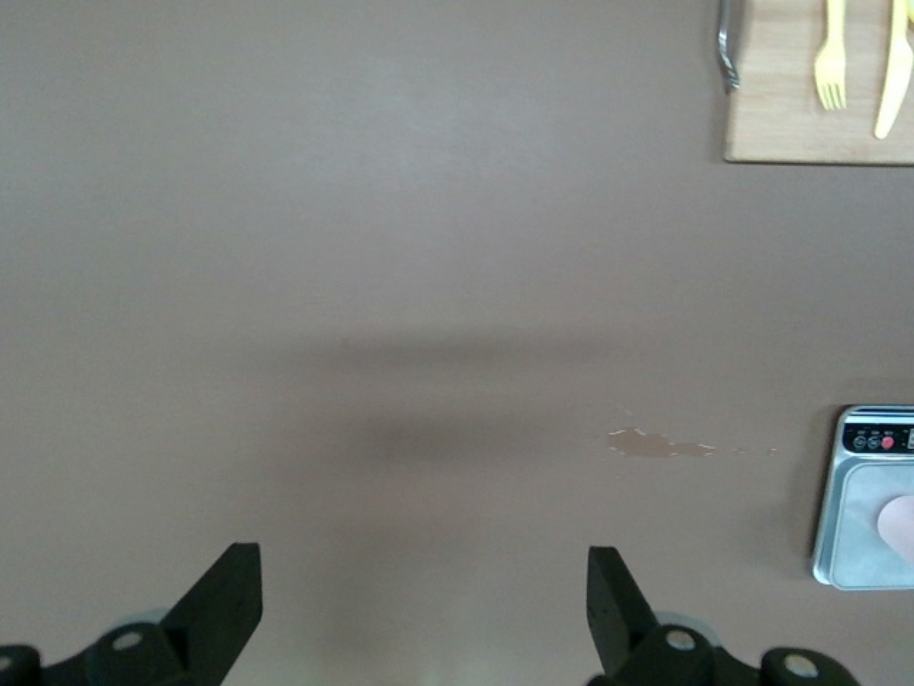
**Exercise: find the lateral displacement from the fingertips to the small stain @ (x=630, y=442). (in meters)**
0.183 m to the right

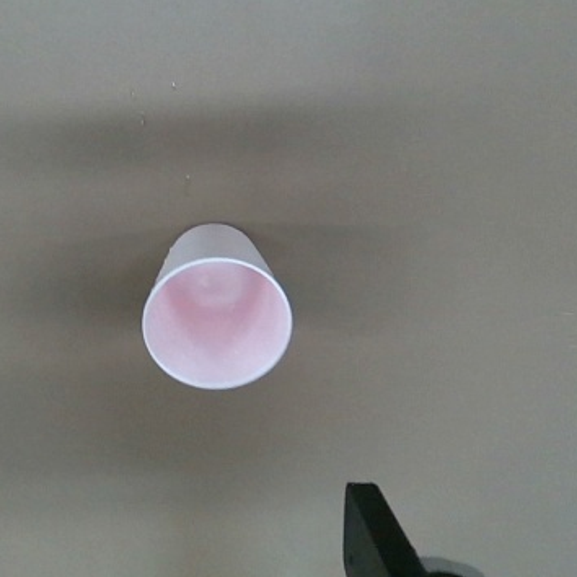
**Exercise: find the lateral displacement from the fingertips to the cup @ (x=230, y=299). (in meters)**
0.029 m to the right

